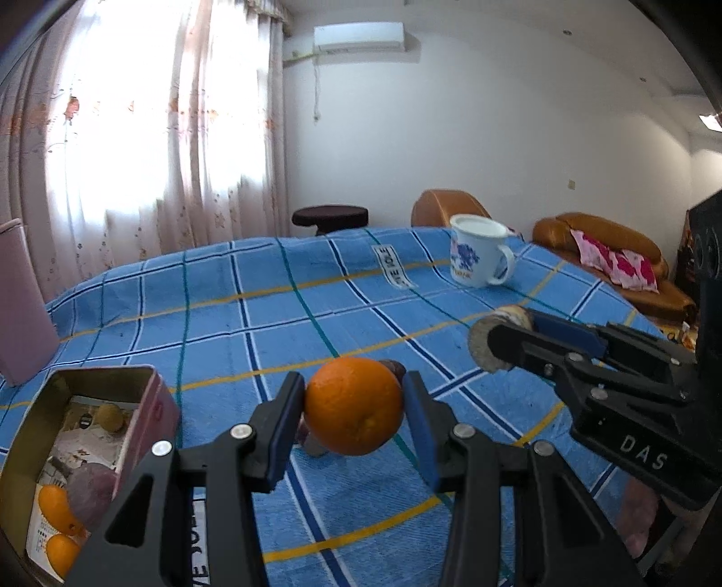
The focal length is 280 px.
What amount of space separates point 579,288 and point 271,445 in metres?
0.440

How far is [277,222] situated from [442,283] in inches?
83.12

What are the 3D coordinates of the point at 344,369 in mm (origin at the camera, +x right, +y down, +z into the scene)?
(-3, 25, 112)

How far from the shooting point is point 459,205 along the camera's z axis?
4.275ft

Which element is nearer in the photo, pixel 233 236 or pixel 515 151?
pixel 233 236

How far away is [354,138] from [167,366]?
246.5 centimetres

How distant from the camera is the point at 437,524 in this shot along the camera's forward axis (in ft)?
0.387

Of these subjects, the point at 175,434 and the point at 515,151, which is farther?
the point at 515,151

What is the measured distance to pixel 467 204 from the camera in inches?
51.26

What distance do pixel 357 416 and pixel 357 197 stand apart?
2498 millimetres

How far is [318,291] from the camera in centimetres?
37.4

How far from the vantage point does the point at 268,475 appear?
6.4 cm

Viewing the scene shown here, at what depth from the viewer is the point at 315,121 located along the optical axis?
2.075 metres

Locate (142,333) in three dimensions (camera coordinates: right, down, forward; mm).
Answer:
(-273, 31, 281)

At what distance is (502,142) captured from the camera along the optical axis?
191.1 cm

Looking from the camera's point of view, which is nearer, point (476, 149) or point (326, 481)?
point (326, 481)

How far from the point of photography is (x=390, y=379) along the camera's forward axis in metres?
0.114

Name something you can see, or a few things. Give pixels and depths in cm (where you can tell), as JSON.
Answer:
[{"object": "purple fruit", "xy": [90, 492]}, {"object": "yellow fruit", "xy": [110, 418]}, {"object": "open pink tin box", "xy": [90, 443]}, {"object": "blue checked cloth", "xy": [270, 316], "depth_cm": 32.2}]
